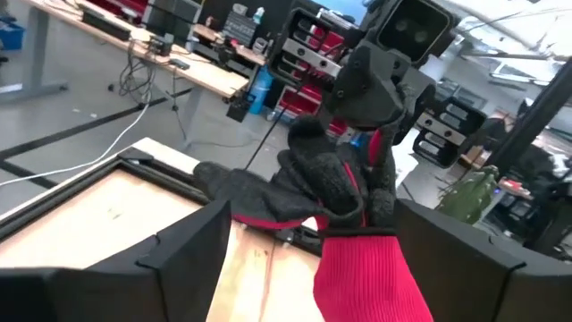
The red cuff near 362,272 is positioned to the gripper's right.
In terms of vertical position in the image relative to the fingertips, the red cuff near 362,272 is further down.
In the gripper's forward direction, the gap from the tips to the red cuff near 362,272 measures 3 cm.
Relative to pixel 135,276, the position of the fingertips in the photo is higher.
